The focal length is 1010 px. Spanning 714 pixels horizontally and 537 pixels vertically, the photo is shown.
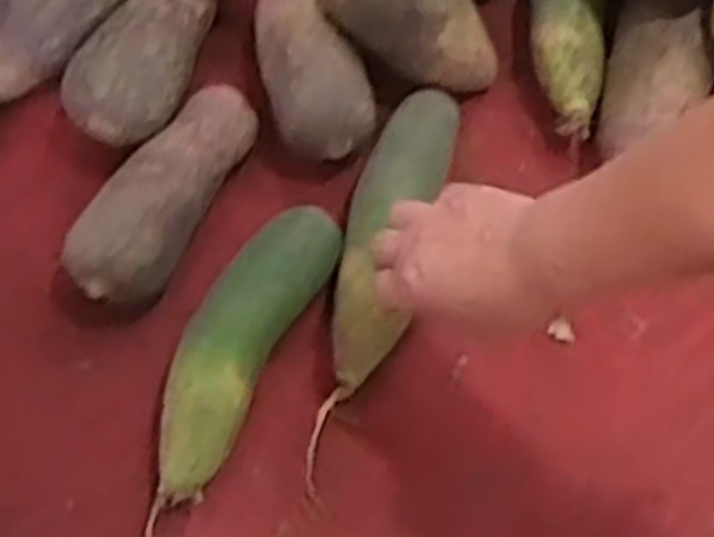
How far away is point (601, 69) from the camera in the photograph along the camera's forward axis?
2.262ft

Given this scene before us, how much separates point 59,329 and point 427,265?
304 mm

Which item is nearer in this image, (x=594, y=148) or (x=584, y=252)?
(x=584, y=252)

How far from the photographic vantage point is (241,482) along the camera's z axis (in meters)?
0.638

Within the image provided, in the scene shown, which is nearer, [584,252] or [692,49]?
[584,252]

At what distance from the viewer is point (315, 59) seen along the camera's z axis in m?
0.668

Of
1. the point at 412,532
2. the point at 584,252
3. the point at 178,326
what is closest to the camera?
the point at 584,252

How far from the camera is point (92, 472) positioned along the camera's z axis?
66.2 centimetres

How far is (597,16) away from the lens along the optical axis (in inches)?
27.38

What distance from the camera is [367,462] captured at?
0.642 metres

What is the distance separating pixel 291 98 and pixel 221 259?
0.399ft

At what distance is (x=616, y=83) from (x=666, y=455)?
24.7cm

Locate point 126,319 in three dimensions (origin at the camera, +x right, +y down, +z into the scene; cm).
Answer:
(-15.9, 3.5, 69.6)

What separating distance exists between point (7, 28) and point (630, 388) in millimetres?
484

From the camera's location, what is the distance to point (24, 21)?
2.280ft

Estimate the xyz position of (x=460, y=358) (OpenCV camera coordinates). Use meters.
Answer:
(0.067, 0.059, 0.655)

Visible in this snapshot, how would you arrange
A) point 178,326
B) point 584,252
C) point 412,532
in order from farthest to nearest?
point 178,326 > point 412,532 > point 584,252

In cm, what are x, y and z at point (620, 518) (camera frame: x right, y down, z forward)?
(16.7, 15.9, 64.0)

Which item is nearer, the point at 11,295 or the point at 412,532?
the point at 412,532

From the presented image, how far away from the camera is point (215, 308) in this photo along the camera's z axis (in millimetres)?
626

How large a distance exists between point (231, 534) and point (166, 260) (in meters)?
0.179

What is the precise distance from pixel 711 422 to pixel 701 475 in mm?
35

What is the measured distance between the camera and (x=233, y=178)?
703 mm
